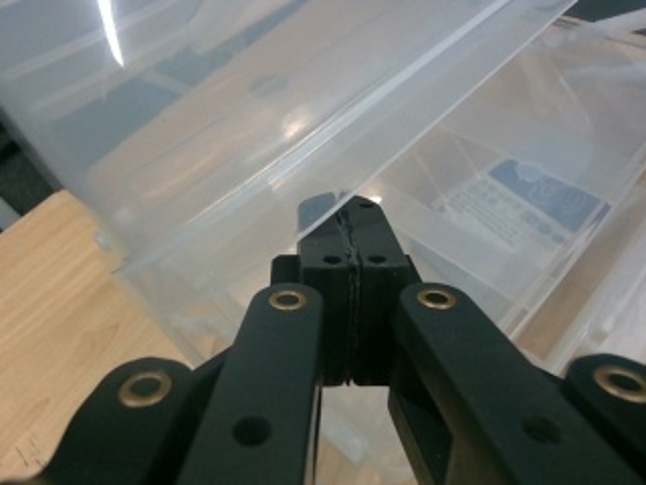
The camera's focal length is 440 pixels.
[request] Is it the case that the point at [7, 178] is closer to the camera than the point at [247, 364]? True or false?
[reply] False.
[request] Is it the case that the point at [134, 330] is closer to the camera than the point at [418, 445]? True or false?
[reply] False.
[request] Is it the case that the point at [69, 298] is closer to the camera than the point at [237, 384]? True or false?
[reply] False.
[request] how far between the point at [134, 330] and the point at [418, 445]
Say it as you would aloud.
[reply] Two hundred ninety-nine millimetres.
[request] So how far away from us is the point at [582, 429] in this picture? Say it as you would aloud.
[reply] Fifty-one millimetres.
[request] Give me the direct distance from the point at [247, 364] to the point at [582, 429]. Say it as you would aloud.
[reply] Forty-two millimetres.
